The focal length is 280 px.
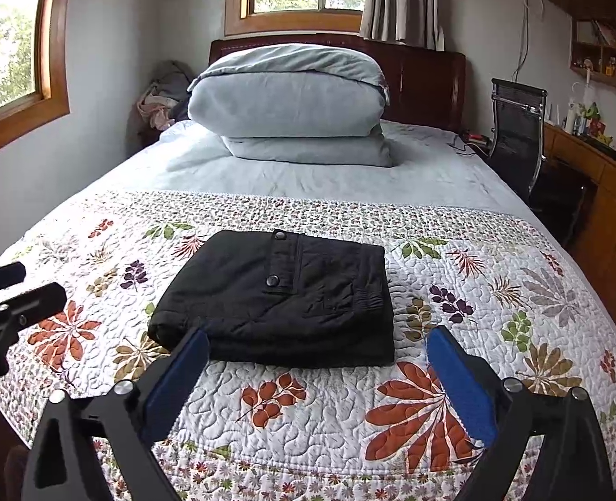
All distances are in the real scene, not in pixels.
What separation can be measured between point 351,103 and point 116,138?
69.41 inches

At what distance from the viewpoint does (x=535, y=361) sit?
0.311 meters

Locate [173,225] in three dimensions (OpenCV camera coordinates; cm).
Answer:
(-35.1, -6.4, 65.6)

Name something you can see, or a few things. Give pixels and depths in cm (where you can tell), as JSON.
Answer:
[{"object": "folded grey duvet", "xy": [290, 102], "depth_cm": 87.8}, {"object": "wooden desk", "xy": [595, 164]}, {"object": "black chair", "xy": [519, 124], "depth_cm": 101.4}, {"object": "dark headboard", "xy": [424, 79], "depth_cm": 157.1}]

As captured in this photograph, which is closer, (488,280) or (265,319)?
(265,319)

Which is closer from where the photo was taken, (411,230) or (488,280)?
(488,280)

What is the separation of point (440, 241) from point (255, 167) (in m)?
0.696

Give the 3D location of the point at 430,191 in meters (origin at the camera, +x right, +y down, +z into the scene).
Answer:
(0.401, -0.194, 0.830)

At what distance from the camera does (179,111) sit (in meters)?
1.712

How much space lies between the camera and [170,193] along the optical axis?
0.809 meters

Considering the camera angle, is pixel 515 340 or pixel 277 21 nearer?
pixel 515 340

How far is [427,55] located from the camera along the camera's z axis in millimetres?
1486

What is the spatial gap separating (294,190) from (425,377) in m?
0.650

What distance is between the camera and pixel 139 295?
0.447 m

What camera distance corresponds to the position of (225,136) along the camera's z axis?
1.013 metres

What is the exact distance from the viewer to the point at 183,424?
274 millimetres

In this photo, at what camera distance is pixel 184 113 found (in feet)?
5.441

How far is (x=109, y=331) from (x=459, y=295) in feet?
2.080
